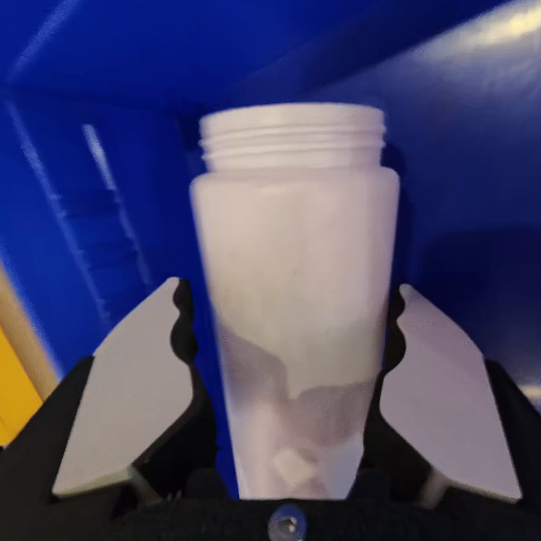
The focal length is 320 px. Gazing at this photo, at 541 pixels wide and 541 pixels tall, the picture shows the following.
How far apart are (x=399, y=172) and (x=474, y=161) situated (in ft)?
0.090

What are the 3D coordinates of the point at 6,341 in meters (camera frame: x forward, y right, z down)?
(0.481, -0.381, 0.110)

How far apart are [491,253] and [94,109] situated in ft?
0.597

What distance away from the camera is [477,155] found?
11.9 cm

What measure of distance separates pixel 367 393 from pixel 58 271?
5.41 inches

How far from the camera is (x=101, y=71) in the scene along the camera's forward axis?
5.37 inches

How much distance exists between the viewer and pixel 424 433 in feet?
0.201

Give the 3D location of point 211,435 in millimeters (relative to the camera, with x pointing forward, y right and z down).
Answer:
(75, -14, 41)

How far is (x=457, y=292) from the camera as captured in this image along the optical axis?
133mm

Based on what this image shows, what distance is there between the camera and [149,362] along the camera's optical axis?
8.4cm

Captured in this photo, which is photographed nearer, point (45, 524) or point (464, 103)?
point (45, 524)

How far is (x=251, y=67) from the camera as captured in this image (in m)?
0.153

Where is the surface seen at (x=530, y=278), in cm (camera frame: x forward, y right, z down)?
(11.8, 10.2, 0.4)

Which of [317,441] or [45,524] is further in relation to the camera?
[317,441]

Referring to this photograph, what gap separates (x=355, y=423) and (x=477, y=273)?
0.262 ft

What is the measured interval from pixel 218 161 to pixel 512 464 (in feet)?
0.339

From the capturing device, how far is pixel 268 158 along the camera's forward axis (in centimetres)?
9.1

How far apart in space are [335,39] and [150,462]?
157 millimetres

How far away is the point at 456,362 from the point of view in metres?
0.080

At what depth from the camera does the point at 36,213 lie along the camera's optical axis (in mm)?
139
